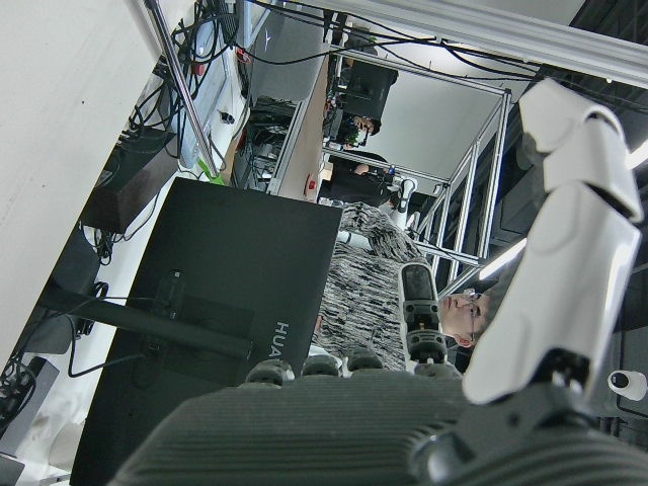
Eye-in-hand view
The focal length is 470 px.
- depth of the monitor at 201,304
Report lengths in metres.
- Approximately 0.765 m.
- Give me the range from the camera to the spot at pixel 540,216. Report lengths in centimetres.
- Approximately 11.2 cm.
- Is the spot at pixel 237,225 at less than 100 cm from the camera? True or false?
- True.
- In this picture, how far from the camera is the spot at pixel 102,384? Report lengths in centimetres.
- Approximately 74.7 cm.
